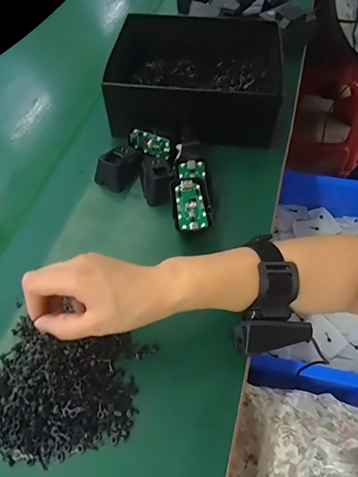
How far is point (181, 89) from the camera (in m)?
0.503
